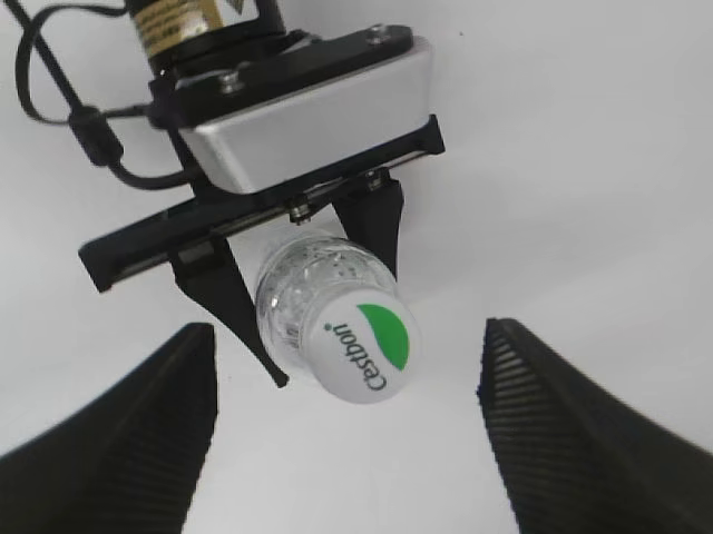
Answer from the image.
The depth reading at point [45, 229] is 11.8 inches.
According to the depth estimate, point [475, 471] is 13.2 inches from the camera.
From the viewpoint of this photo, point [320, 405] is 12.7 inches away.
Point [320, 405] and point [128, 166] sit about 6.9 inches from each other.
